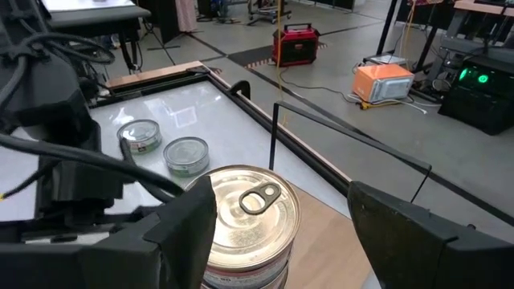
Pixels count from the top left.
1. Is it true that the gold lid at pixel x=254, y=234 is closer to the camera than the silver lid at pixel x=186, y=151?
yes
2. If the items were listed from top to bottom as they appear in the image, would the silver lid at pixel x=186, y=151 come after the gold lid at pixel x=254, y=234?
no
